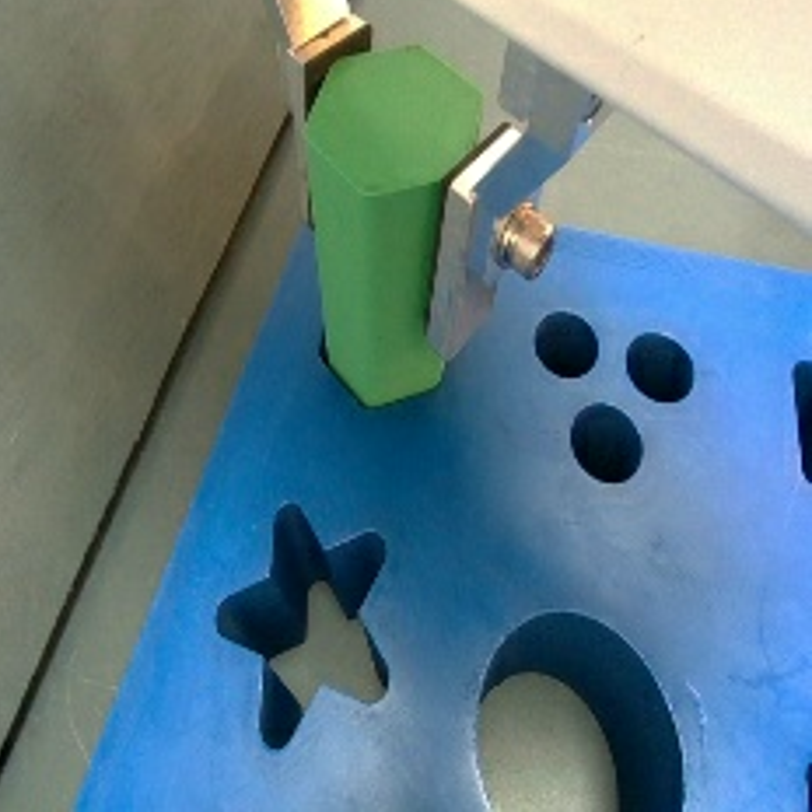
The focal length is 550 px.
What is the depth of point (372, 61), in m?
0.130
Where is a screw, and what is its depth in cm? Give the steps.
Location: (523, 239)
Endpoints: (499, 228), (552, 254)
Size in the image = √((552 − 499)² + (254 − 228)²) = 59 px
Physical size ≈ 1.1 cm
Distance from the camera = focal length × physical size / size in the image = 550 × 1.1 / 59 = 10.3 cm
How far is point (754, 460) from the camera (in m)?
0.142
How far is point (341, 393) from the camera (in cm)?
16.5
